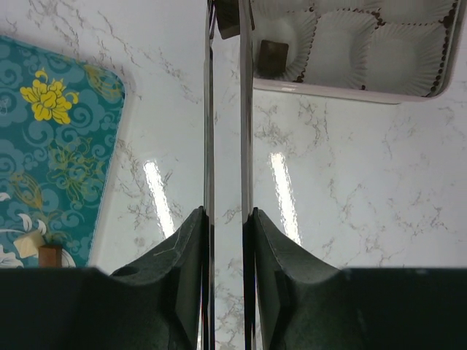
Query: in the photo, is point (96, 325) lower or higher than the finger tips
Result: Lower.
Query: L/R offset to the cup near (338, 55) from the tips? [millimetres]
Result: 110 mm right.
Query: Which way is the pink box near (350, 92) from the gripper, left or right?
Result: Right.
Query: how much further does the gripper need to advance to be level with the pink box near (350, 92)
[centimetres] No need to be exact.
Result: Roughly 13 cm.
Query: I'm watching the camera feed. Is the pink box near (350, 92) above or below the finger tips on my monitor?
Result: Above.
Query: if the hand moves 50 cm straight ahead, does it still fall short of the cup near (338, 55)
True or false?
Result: False.
